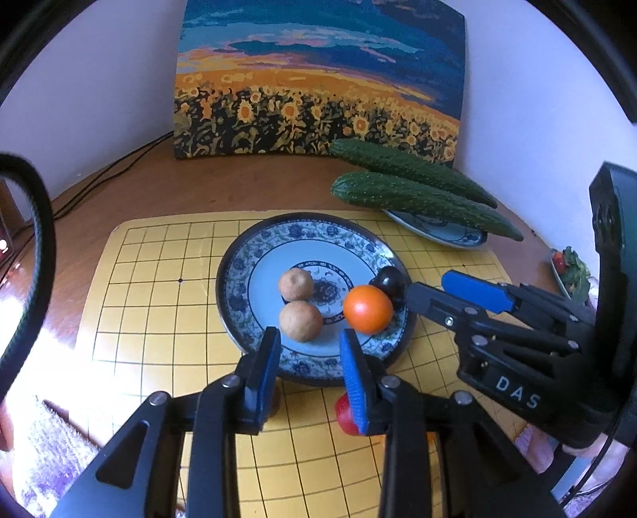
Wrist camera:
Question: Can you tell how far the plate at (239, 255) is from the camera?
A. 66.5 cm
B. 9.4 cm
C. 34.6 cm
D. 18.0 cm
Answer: D

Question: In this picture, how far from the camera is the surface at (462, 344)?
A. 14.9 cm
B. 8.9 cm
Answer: B

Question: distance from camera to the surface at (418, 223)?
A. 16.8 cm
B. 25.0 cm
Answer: B

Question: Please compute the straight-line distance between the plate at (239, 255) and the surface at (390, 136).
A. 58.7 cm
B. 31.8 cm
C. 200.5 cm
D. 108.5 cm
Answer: B

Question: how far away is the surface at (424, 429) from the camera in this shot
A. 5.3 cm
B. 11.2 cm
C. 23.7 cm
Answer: A

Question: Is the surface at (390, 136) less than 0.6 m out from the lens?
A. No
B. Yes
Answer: B

